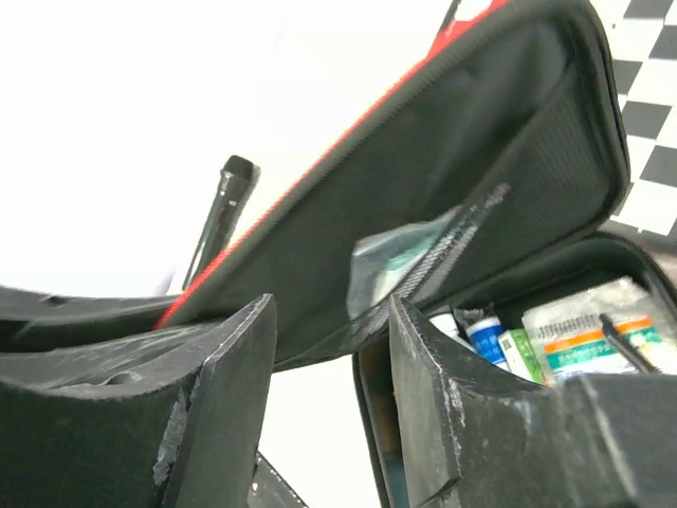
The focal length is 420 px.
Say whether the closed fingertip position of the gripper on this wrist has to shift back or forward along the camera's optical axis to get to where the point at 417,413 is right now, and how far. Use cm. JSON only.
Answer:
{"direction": "back", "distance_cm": 6.3}

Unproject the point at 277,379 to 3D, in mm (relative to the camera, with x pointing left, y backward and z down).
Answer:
(91, -548, 168)

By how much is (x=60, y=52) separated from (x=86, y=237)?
266 mm

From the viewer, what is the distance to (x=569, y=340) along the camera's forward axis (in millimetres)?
335

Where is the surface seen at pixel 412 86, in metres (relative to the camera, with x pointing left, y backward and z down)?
(-0.021, -0.136, -0.054)

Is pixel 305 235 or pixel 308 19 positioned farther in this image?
pixel 308 19

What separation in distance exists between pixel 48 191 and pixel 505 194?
63.7cm

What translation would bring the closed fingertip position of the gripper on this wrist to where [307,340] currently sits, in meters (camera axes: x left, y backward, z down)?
(0.019, -0.104, 0.035)

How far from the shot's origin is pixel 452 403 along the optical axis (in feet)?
0.194

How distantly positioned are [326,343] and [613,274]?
24.9cm

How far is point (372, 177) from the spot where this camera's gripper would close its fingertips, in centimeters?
5.2

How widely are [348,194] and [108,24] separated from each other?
1.970 feet

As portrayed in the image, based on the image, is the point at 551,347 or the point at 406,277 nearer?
the point at 406,277

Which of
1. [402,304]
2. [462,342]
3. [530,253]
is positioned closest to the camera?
[402,304]

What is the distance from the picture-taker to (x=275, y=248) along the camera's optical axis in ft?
0.575

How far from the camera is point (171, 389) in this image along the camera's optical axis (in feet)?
0.213

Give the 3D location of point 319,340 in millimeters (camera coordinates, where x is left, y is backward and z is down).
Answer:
(17, -262, 56)

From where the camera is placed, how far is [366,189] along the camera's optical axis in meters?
0.169

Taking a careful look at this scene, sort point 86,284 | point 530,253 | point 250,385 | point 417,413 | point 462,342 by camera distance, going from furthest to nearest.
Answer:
point 86,284 > point 462,342 > point 530,253 > point 250,385 > point 417,413

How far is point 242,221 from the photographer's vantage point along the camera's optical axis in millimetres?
664

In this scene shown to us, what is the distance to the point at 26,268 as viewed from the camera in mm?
609

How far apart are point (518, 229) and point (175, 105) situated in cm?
60.8

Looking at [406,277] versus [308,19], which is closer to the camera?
[406,277]

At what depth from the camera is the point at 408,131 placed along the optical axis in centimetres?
15.2

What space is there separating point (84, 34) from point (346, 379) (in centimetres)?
57.2

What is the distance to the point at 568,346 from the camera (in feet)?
1.094

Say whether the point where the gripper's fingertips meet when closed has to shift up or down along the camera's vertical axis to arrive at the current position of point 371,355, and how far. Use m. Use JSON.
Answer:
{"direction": "down", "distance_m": 0.079}
